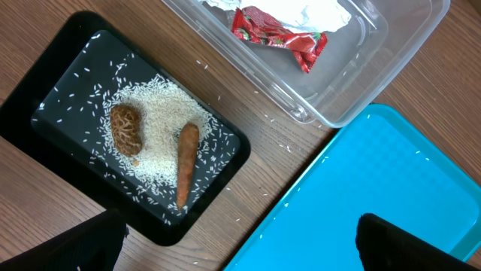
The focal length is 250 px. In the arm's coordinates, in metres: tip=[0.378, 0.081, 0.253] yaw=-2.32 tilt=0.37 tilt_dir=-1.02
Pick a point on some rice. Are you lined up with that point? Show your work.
Rice: at (167, 108)
Spot straight below the gripper: (222, 141)
Offset right in the picture ≈ -0.074 m
Offset up in the picture ≈ 0.046 m
Picture right, in the arm's axes = (cos(yaw), sin(yaw)) = (cos(-2.32), sin(-2.32)) = (-0.681, -0.732)
Picture up, in the arm's axes = (-sin(yaw), cos(yaw)) = (0.732, -0.681)
Move = offset right × picture right + offset up × picture up = -0.074 × (-0.681, -0.732) + 0.046 × (0.732, -0.681) = (0.084, 0.023) m
Goal = tip + move = (0.378, 0.081) + (0.084, 0.023) = (0.462, 0.104) m
Distance to move = √(0.084² + 0.023²) = 0.087 m
Lined up (within 0.02 m)? 0.087 ≥ 0.02, so no
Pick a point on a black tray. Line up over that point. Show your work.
Black tray: at (49, 139)
Spot straight below the gripper: (222, 141)
Offset right in the picture ≈ -0.233 m
Offset up in the picture ≈ 0.003 m
Picture right, in the arm's axes = (cos(yaw), sin(yaw)) = (cos(-2.32), sin(-2.32)) = (-0.681, -0.732)
Picture up, in the arm's axes = (-sin(yaw), cos(yaw)) = (0.732, -0.681)
Move = offset right × picture right + offset up × picture up = -0.233 × (-0.681, -0.732) + 0.003 × (0.732, -0.681) = (0.161, 0.169) m
Goal = tip + move = (0.378, 0.081) + (0.161, 0.169) = (0.539, 0.250) m
Distance to move = √(0.161² + 0.169²) = 0.233 m
Lined up already (within 0.02 m)? 0.233 ≥ 0.02, so no
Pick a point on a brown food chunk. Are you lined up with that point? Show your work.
Brown food chunk: at (124, 114)
Spot straight below the gripper: (222, 141)
Offset right in the picture ≈ -0.125 m
Offset up in the picture ≈ 0.038 m
Picture right, in the arm's axes = (cos(yaw), sin(yaw)) = (cos(-2.32), sin(-2.32)) = (-0.681, -0.732)
Picture up, in the arm's axes = (-sin(yaw), cos(yaw)) = (0.732, -0.681)
Move = offset right × picture right + offset up × picture up = -0.125 × (-0.681, -0.732) + 0.038 × (0.732, -0.681) = (0.113, 0.066) m
Goal = tip + move = (0.378, 0.081) + (0.113, 0.066) = (0.491, 0.147) m
Distance to move = √(0.113² + 0.066²) = 0.131 m
Lined up (within 0.02 m)? 0.131 ≥ 0.02, so no
